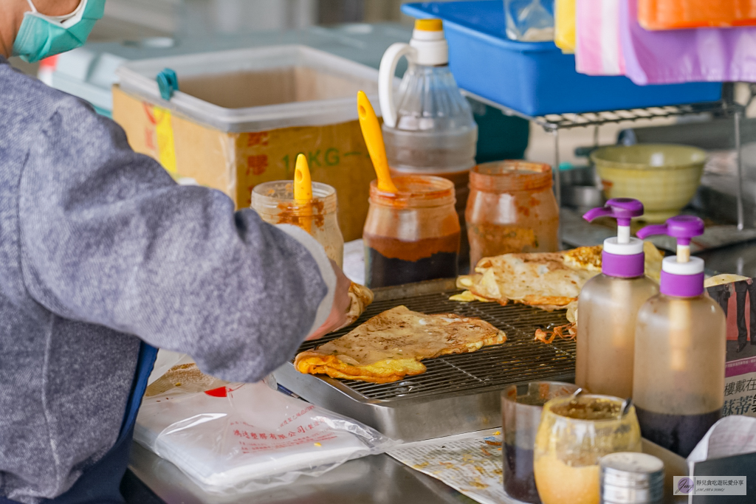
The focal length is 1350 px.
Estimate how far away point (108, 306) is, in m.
1.126
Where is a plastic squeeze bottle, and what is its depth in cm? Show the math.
Pixel: (428, 116)
Edges: (416, 21), (462, 261)
Size in pixels = √((462 − 416)² + (261 − 21)²) = 244 px
Actual size ≈ 32.3 cm
Depth = focal length × actual size / size in pixels = 1350 × 32.3 / 244 = 178.7 cm
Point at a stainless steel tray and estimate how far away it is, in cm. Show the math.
Pixel: (444, 376)
Edges: (290, 389), (574, 342)
Size in pixels = √((574 − 290)² + (389 − 342)²) = 288 px
Actual size ≈ 29.3 cm
Depth = focal length × actual size / size in pixels = 1350 × 29.3 / 288 = 137.3 cm
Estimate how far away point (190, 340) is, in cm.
113.0
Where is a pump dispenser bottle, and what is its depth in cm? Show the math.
Pixel: (681, 349)
Edges: (678, 453), (683, 215)
Size in pixels = √((683 − 678)² + (453 − 215)²) = 238 px
Actual size ≈ 20.9 cm
Depth = focal length × actual size / size in pixels = 1350 × 20.9 / 238 = 118.6 cm
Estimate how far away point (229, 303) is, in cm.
113.2
